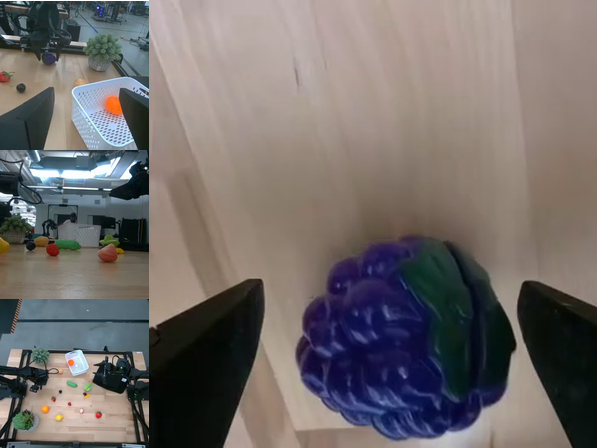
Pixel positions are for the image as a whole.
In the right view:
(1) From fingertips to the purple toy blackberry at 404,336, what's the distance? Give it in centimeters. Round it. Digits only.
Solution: 3
